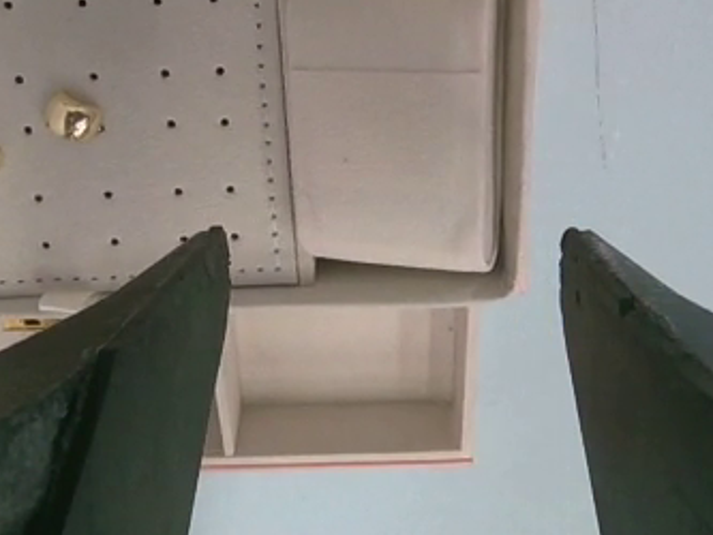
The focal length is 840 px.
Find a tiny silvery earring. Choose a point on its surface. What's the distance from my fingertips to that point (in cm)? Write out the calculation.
Where the fingertips would meet: at (390, 249), depth: about 14.9 cm
Tiny silvery earring: at (73, 120), depth: about 18.8 cm
Ahead = object depth - fingertip depth = 18.8 - 14.9 = 3.9 cm
Right of the fingertips: about -7.2 cm
Down from the fingertips: about -2.4 cm
Straight-line distance = sqrt(ahead^2 + right^2 + down^2) = sqrt(3.9^2 + (-7.2)^2 + (-2.4)^2) = 8.5 cm
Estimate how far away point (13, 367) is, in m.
0.090
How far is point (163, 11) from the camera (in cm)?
18.4
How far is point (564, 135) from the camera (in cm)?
27.6
